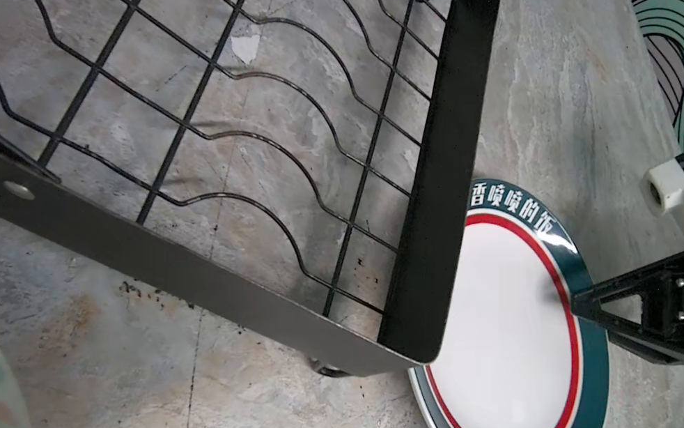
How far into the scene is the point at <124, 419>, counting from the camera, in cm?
19.0
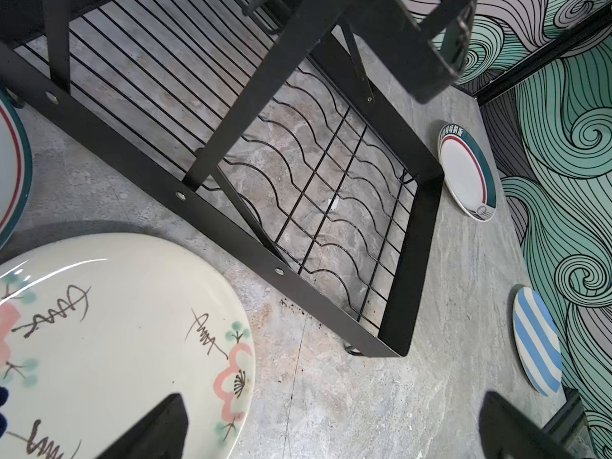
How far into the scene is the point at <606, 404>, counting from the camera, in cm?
60.7
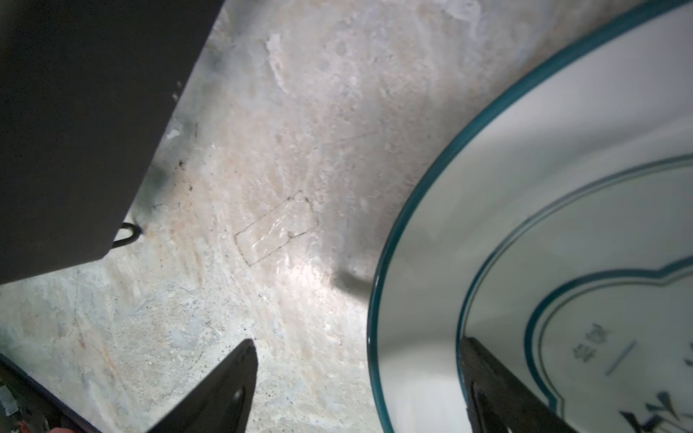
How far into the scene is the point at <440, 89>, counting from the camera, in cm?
8.9
